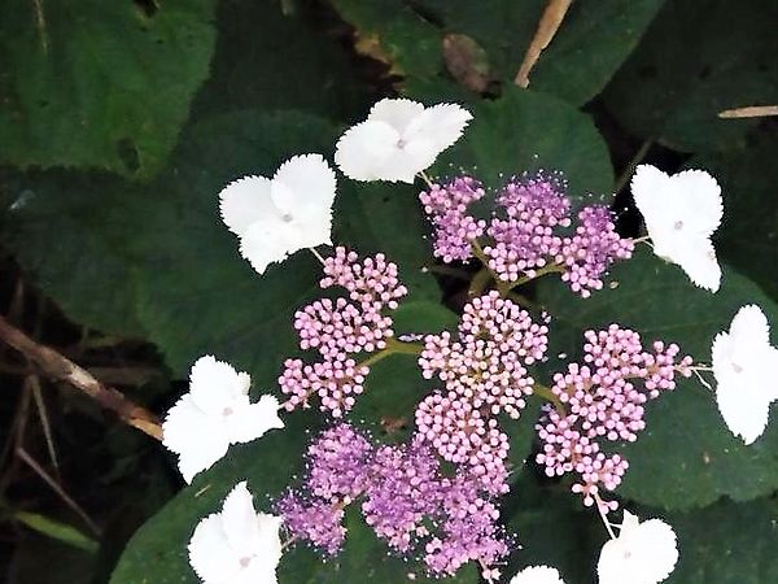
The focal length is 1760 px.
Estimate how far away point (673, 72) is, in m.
0.399
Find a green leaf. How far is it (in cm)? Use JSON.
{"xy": [187, 239], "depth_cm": 34.5}
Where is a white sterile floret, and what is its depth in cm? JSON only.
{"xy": [236, 563], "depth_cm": 33.0}
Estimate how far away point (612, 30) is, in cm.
36.2
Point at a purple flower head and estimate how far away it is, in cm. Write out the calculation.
Pixel: (394, 500)
Opposite edges: (306, 479), (506, 536)
Apparent size = √((506 - 306)² + (536 - 479)²) = 208 px
Real size ≈ 3.9 cm
Distance = focal length · real size / apparent size = 1760 · 3.9 / 208 = 33.0 cm
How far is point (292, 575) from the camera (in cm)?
34.7
